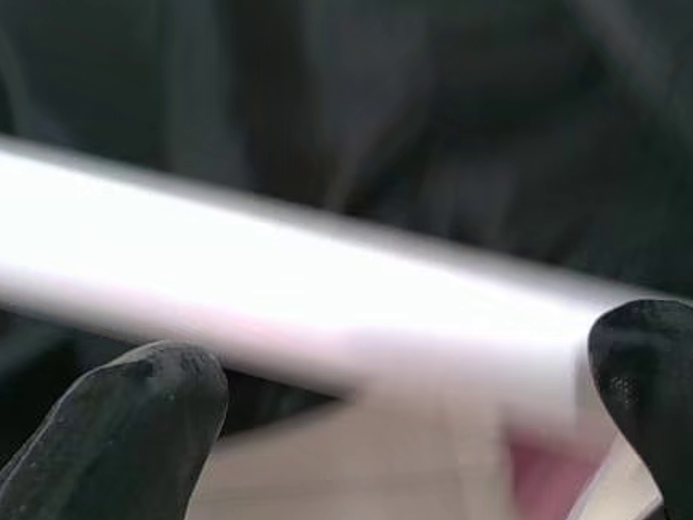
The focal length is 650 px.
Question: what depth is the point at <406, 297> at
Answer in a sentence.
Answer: The point at <406, 297> lies at roughly 11.9cm from the camera.

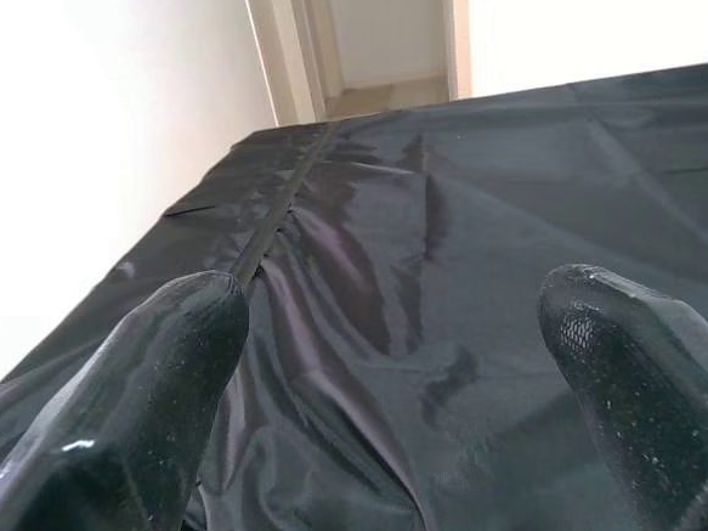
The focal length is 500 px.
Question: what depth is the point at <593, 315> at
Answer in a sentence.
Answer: The point at <593, 315> lies at roughly 8.2cm from the camera.

